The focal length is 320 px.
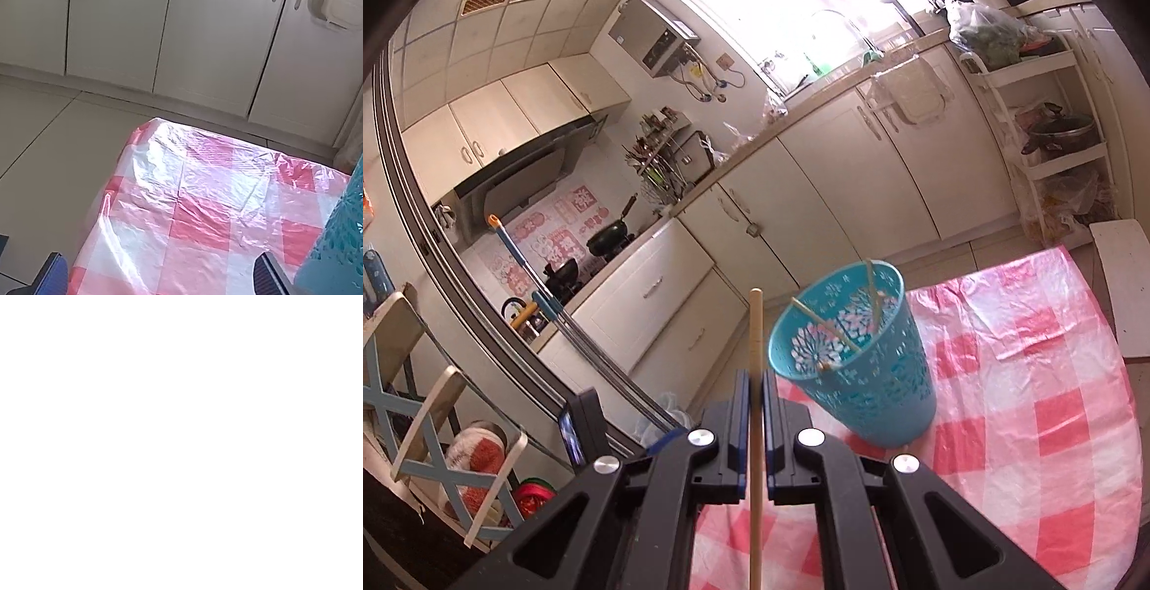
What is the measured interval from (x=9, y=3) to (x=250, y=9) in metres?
0.923

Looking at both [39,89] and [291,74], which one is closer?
[291,74]

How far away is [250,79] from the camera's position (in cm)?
112.2

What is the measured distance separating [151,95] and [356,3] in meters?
0.813

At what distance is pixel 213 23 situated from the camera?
1.039 meters

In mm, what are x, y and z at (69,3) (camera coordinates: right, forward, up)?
(-403, 1063, 540)

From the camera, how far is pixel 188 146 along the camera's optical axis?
1.226 ft

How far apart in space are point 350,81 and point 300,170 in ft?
2.739

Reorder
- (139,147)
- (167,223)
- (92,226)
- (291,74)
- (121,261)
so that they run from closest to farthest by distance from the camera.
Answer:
1. (121,261)
2. (92,226)
3. (167,223)
4. (139,147)
5. (291,74)

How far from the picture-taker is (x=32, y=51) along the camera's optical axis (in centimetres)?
119.8

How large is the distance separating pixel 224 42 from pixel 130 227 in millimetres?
932

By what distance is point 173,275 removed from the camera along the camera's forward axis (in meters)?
0.237

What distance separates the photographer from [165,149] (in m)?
0.360

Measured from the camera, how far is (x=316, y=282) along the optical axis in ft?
0.714

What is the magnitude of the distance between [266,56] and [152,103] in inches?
18.88

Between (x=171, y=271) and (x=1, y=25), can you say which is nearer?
(x=171, y=271)

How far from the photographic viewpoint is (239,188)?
0.339m

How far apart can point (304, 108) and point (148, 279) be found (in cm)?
106.0

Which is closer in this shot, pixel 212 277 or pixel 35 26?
pixel 212 277

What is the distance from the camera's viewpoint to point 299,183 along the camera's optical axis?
1.217ft

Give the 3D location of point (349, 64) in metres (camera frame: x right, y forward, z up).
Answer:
(0.594, 1.004, 0.301)

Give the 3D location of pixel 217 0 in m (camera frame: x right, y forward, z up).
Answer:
(0.123, 0.993, 0.488)

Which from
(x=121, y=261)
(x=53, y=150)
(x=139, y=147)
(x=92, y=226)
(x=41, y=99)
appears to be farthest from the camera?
(x=41, y=99)
